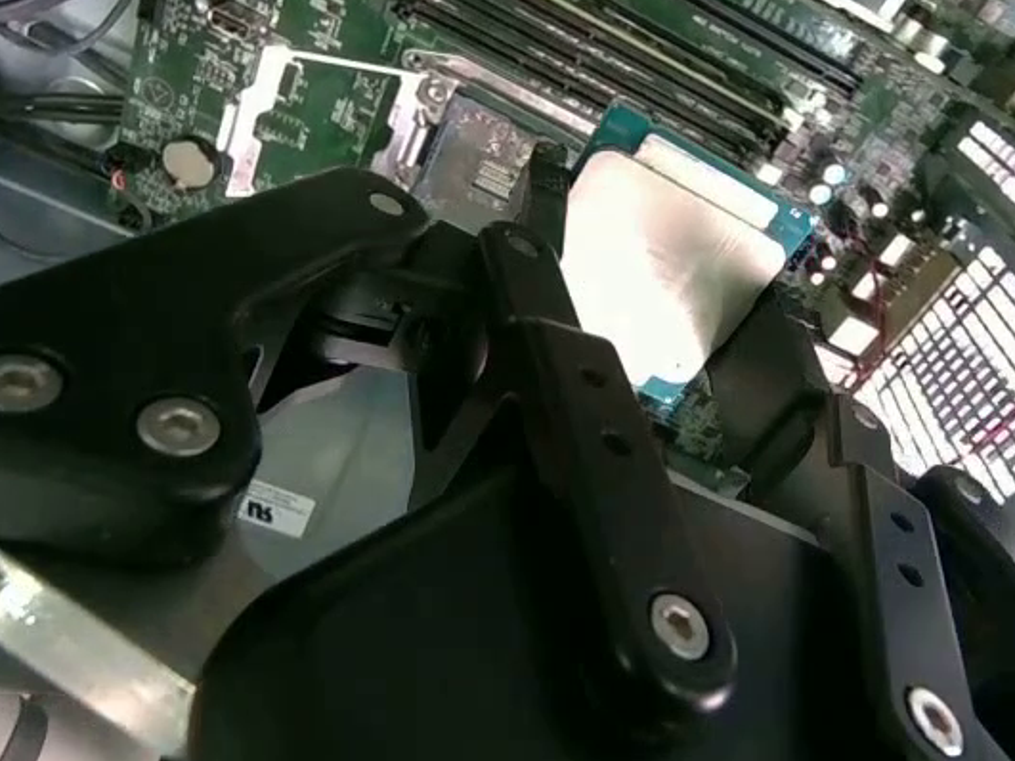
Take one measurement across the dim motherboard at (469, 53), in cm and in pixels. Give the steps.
True size: about 32.1 cm
Endpoints: (136, 53), (1008, 53)
Size in the image = 1008 - 136 = 872 px
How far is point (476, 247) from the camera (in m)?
0.110
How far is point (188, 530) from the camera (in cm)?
6.0
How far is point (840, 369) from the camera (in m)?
0.310
